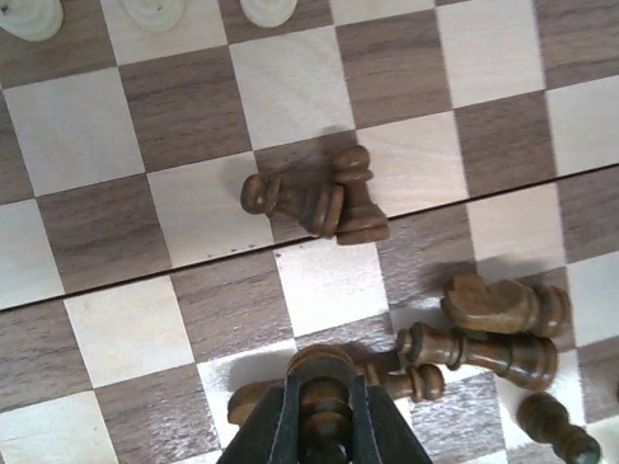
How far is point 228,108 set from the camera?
14.2 cm

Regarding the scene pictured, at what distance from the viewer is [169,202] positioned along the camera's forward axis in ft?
0.47

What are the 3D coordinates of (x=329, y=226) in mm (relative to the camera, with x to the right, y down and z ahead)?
(6, -1, 134)

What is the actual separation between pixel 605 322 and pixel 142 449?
0.516ft

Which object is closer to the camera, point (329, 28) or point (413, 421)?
point (329, 28)

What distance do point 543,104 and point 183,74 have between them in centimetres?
10.8

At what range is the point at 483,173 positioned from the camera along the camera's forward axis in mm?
153

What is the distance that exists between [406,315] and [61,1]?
132 millimetres

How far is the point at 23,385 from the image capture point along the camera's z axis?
0.477 feet

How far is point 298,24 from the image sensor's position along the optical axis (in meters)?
0.14

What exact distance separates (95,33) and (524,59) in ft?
0.41

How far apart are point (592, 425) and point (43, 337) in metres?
0.18

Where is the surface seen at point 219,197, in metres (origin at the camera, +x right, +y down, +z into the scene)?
(-0.026, -0.010, 0.145)

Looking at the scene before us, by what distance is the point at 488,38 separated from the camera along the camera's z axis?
0.15 metres

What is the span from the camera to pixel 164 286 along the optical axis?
146 mm

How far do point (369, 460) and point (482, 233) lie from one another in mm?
108

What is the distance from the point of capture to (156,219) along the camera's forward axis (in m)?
0.14

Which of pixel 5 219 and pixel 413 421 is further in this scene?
pixel 413 421

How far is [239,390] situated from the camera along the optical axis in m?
0.14

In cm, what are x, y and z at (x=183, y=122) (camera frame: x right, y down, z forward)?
(-3.5, -3.1, 14.1)
